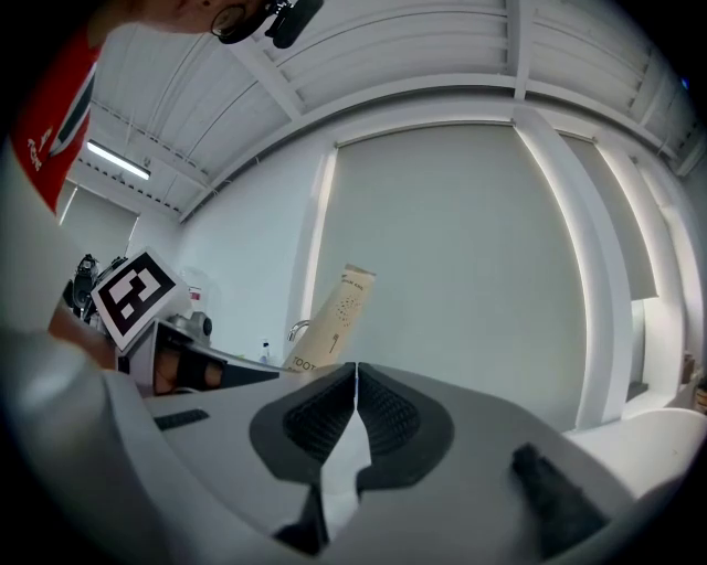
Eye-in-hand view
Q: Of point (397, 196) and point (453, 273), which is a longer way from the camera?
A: point (397, 196)
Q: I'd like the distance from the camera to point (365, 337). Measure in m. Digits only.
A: 0.839
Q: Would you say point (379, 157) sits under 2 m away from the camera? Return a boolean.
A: true
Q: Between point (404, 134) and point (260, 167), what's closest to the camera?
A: point (404, 134)
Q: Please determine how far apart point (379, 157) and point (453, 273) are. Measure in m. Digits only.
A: 1.015
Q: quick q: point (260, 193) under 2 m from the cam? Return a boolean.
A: true
